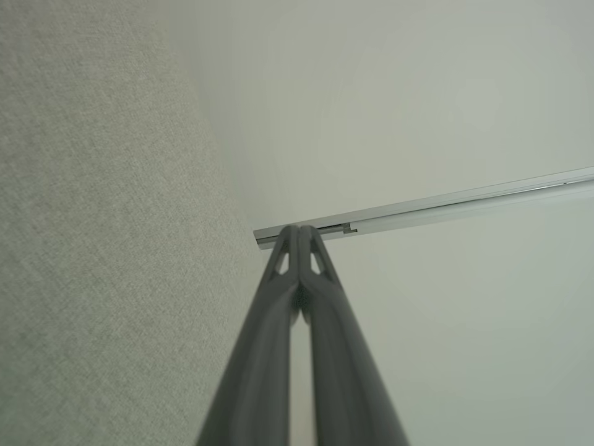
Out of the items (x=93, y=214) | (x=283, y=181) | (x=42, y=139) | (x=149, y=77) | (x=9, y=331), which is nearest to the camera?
(x=9, y=331)

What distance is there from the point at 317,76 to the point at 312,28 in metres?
0.087

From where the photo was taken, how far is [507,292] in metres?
0.780

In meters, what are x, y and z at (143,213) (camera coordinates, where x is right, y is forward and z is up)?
(-0.114, 0.228, 0.007)

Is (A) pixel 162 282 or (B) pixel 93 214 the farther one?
(A) pixel 162 282

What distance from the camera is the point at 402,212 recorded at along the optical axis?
28.53 inches

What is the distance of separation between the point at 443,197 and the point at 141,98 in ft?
2.119

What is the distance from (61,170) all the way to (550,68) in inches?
30.54

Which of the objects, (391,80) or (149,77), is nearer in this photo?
(149,77)

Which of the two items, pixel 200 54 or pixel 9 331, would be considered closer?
pixel 9 331

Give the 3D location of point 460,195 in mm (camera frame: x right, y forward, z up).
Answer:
(377, 684, 64)

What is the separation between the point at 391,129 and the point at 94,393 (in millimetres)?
635

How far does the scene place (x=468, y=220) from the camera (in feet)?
2.322

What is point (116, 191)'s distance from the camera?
8.16 inches

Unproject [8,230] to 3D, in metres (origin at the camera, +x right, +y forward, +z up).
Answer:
(-0.136, 0.142, -0.004)

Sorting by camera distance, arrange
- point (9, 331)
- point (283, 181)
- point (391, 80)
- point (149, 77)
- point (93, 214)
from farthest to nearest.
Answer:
point (283, 181) > point (391, 80) > point (149, 77) > point (93, 214) > point (9, 331)

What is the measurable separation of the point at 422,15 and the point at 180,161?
534 mm

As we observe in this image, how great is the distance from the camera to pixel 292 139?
0.675 metres

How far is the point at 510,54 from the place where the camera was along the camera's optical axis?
544 mm

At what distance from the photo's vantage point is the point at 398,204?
712 millimetres

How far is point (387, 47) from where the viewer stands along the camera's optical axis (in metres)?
0.567

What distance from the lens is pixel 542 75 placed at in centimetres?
55.1

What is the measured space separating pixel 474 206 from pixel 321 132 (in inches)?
15.67
